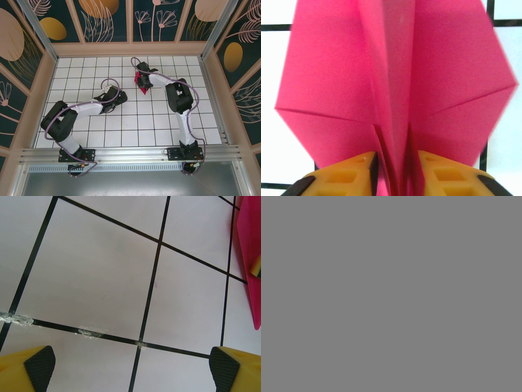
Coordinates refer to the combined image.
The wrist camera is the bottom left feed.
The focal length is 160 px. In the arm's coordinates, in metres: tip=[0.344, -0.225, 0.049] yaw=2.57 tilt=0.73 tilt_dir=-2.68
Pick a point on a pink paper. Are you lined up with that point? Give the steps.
Pink paper: pixel (246, 245)
Where the gripper would land if lowered straight down: (110, 343)
Offset right in the image ≈ 0.179 m
Offset up in the image ≈ 0.114 m
Image right, in the arm's axes = (cos(yaw), sin(yaw)) = (cos(2.57), sin(2.57)) = (-0.841, 0.541)
Image up, in the arm's axes = (-sin(yaw), cos(yaw)) = (-0.541, -0.841)
Move = offset right × image right + offset up × image up = 0.179 × (-0.841, 0.541) + 0.114 × (-0.541, -0.841) = (-0.212, 0.001) m
Goal = tip + move = (0.344, -0.225) + (-0.212, 0.001) = (0.132, -0.224) m
Distance to move = √((-0.212)² + 0.001²) = 0.212 m
Lined up (within 0.02 m)? 0.212 ≥ 0.02, so no
